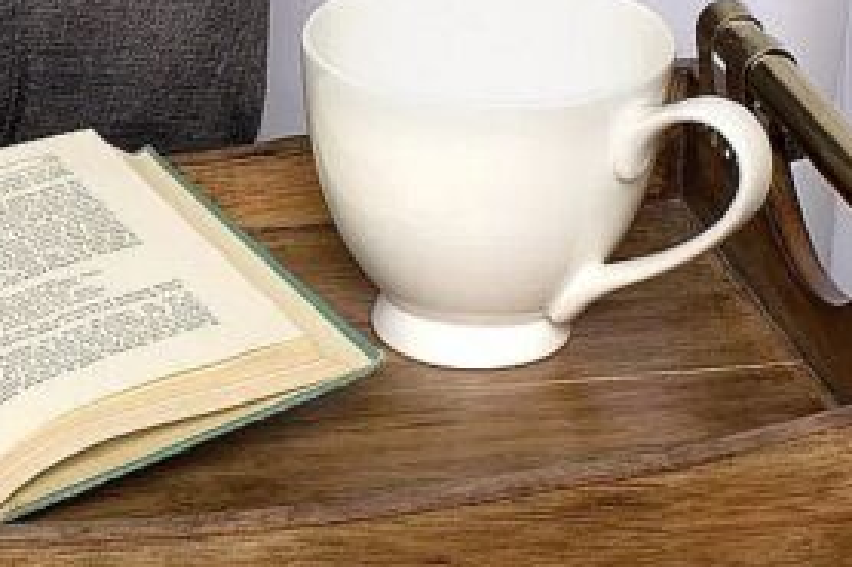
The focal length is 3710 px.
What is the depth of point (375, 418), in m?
0.99
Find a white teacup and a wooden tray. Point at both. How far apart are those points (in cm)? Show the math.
White teacup: pixel (501, 151), depth ≈ 97.2 cm
Wooden tray: pixel (188, 544), depth ≈ 91.1 cm
Gap in the image plane ≈ 12.8 cm
Depth gap = 97.2 - 91.1 = 6.1 cm
Distance = √(gap in the image plane² + depth gap²) = √(12.8² + 6.1²) = 14.2 cm
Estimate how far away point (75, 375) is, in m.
0.95
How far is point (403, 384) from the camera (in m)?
1.01
